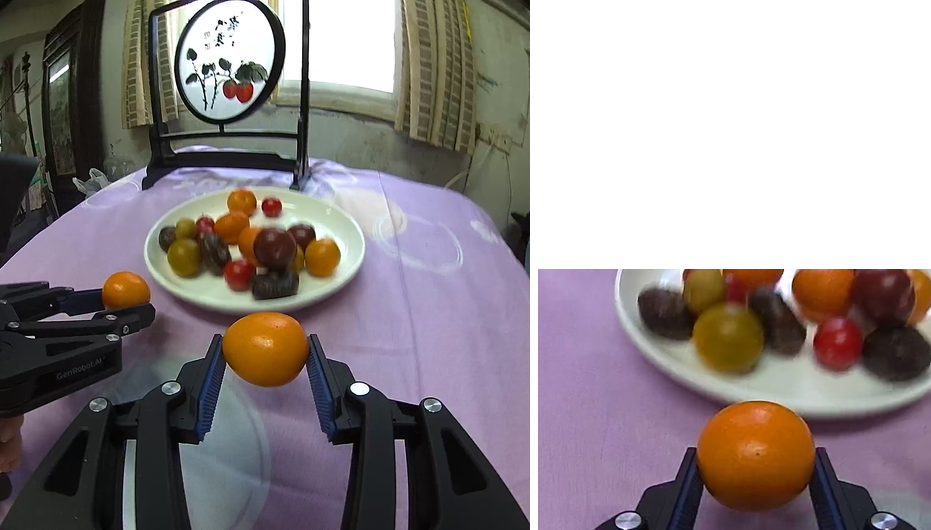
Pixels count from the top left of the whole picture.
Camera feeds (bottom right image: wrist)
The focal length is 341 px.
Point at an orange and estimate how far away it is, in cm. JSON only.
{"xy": [755, 456], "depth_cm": 9.8}
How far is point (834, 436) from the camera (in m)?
0.18
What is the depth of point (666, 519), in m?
0.08
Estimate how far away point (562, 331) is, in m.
0.22
